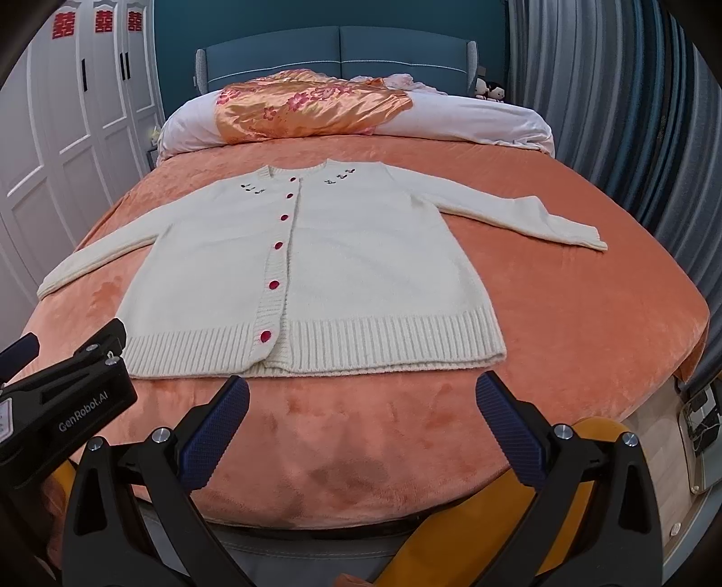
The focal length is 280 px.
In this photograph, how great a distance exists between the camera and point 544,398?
22.2 cm

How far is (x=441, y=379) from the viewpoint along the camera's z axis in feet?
0.815

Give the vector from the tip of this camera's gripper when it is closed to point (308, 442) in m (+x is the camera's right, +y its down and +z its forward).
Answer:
(-0.044, 0.088, 0.079)

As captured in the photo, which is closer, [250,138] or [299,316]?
[299,316]

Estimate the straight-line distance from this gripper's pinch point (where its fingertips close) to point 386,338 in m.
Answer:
0.144

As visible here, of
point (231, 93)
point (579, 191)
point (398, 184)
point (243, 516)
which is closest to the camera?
point (243, 516)

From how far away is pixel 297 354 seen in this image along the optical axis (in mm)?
255

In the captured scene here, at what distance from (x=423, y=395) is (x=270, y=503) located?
6.49 inches

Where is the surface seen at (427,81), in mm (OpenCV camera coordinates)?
(458, -1443, 1441)

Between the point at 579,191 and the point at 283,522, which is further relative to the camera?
the point at 579,191

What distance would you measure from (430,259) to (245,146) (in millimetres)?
920

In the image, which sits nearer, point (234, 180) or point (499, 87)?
point (234, 180)

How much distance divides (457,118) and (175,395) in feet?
3.742

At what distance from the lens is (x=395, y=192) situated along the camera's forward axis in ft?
1.649

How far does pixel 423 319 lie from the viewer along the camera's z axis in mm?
286

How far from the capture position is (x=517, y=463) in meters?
0.069

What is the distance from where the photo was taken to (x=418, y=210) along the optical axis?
448mm

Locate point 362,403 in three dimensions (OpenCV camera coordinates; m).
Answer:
(0.002, 0.096, 0.234)

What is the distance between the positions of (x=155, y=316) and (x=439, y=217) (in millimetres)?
438

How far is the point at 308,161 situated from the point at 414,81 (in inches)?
55.32

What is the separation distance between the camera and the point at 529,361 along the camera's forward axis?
0.833 ft

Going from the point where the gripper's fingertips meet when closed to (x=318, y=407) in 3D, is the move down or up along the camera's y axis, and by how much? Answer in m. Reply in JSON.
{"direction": "down", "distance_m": 0.063}

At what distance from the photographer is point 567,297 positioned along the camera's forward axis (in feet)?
1.052

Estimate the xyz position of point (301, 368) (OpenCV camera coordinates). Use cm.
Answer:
(-5.3, 6.7, 24.4)

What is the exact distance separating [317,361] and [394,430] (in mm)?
94

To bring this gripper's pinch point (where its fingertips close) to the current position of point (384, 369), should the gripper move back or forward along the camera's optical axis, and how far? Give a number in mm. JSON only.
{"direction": "forward", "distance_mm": 121}

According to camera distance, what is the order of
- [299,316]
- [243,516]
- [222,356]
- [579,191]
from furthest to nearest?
[579,191] > [299,316] > [222,356] > [243,516]
